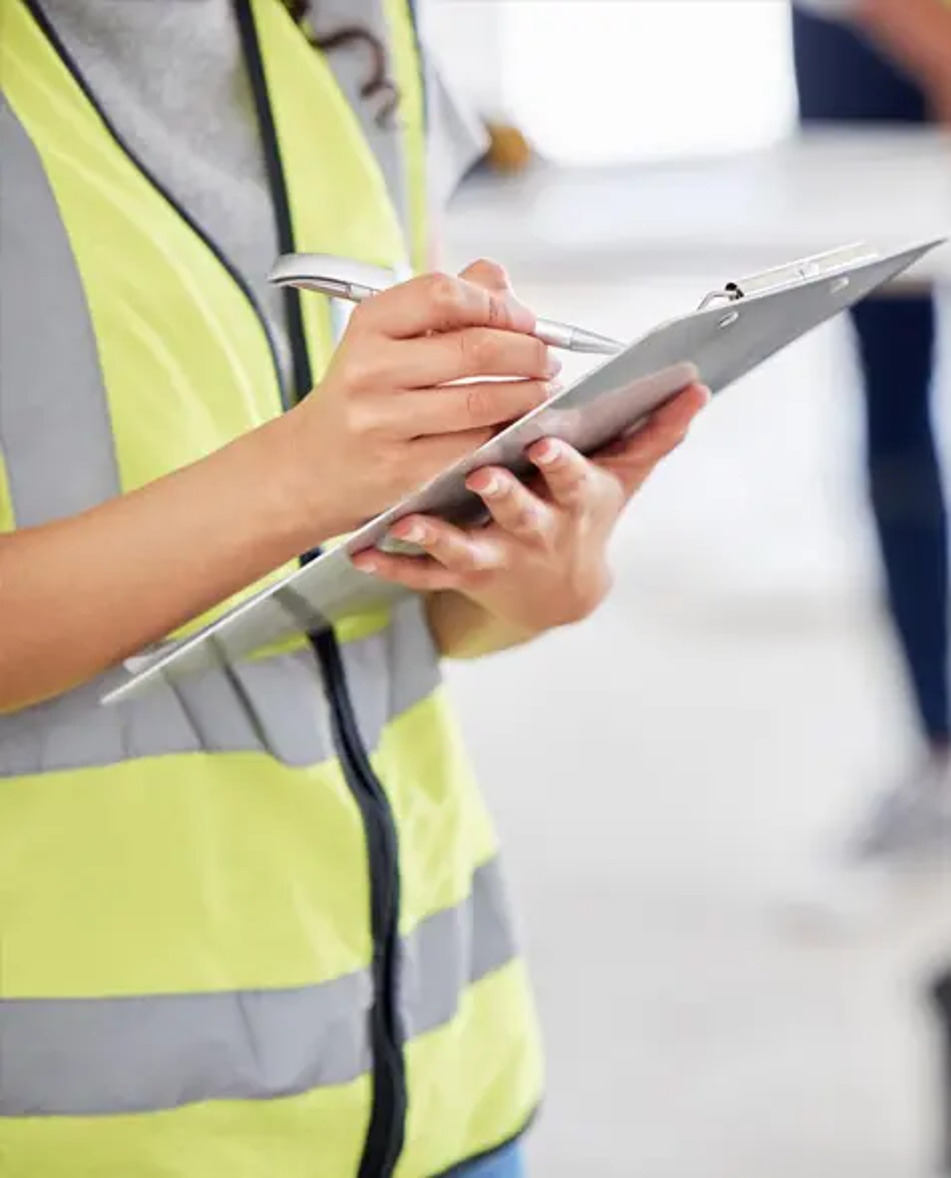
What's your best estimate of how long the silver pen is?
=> 120 mm
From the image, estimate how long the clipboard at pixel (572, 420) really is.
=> 330 mm
